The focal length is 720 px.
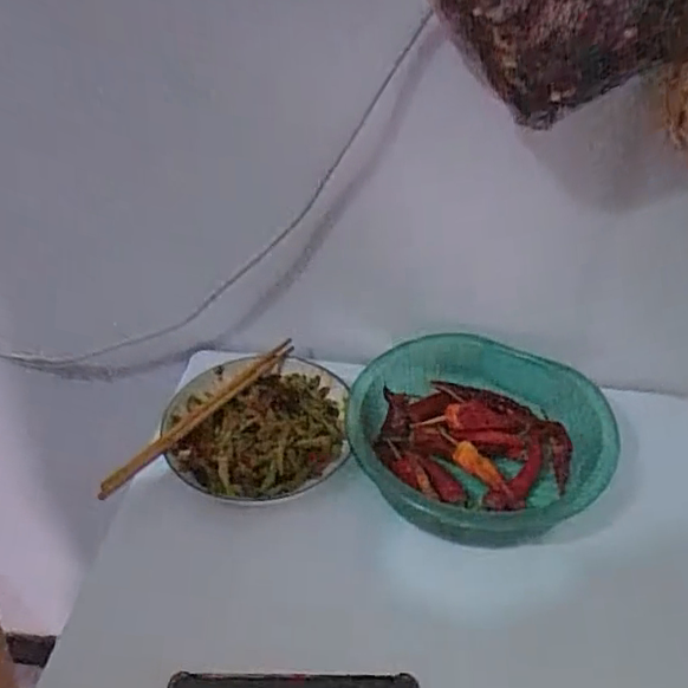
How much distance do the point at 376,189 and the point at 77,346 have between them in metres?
0.393

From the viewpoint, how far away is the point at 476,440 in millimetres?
632

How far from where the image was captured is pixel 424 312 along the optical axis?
0.686 m

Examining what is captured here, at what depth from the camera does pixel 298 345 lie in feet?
2.428

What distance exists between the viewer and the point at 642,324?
0.651 m

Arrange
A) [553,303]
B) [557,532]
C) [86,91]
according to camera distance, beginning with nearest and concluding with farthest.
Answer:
[86,91] < [557,532] < [553,303]

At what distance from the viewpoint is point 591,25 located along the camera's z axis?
42.2 cm

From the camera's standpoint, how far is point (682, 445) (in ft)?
2.200

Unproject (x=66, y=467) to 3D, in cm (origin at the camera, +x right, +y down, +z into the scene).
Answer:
(-33.4, 14.9, 86.0)

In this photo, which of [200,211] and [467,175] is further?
[200,211]

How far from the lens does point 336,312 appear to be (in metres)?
0.709

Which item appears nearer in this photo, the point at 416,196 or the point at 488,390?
the point at 416,196

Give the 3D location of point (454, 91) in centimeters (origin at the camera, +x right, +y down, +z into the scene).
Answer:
(7.5, -17.2, 48.7)

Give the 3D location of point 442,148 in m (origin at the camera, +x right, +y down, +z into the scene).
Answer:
(0.074, -0.147, 0.538)

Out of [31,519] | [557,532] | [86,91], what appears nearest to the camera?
[86,91]

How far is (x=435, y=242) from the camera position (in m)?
0.628

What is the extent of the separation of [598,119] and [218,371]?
402 millimetres

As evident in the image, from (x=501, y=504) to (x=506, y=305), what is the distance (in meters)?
0.181

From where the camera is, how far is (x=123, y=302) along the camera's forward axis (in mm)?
737

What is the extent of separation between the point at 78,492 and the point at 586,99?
0.714 metres

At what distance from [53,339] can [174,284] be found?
177 millimetres

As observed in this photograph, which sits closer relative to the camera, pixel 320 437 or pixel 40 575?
pixel 320 437

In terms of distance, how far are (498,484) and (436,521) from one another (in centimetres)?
6.4
